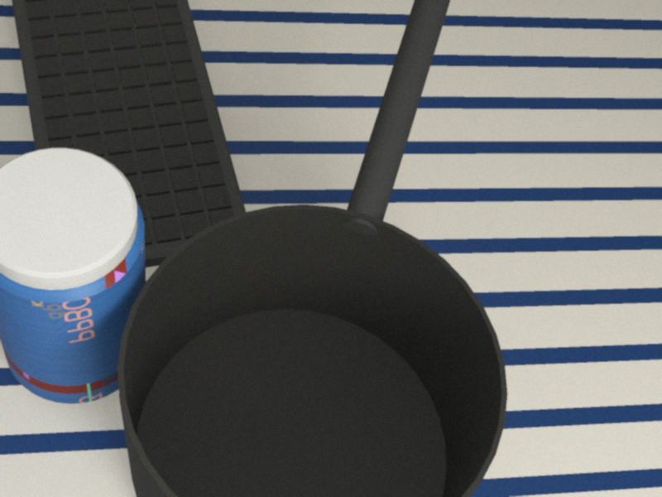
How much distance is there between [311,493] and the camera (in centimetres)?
59.7

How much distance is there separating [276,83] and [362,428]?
0.28m

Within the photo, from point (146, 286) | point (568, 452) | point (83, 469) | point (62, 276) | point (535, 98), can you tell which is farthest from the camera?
point (535, 98)

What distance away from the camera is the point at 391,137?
1.947 ft

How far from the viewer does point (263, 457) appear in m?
0.60

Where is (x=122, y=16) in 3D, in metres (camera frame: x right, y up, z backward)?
(-0.156, 0.174, -0.760)

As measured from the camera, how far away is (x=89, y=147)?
0.69 meters

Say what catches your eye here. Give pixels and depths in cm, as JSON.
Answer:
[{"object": "jar", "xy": [67, 271], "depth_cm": 48.9}]

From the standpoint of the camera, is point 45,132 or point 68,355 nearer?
point 68,355

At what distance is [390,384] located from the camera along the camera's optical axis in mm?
642

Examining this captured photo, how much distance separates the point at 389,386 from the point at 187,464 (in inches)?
5.33

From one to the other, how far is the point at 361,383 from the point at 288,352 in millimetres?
50

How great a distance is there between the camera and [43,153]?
0.52 meters

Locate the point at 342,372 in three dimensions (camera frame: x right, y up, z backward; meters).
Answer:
(0.007, -0.078, -0.642)

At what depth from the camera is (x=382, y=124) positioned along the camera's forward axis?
0.60 m

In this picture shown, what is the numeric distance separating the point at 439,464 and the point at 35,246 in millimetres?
278

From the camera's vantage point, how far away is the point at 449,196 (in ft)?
2.41
